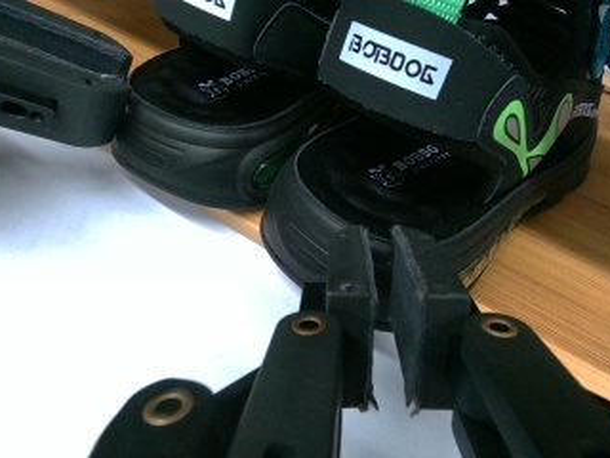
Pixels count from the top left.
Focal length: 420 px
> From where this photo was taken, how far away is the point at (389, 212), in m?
Around 0.10 m.
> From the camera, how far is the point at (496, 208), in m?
Around 0.11 m.
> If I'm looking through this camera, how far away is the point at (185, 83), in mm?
Around 148 mm.
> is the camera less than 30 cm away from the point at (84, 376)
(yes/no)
Yes.
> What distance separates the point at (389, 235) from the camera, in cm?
Around 10 cm.
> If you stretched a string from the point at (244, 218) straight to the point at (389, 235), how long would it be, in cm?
Around 7 cm.
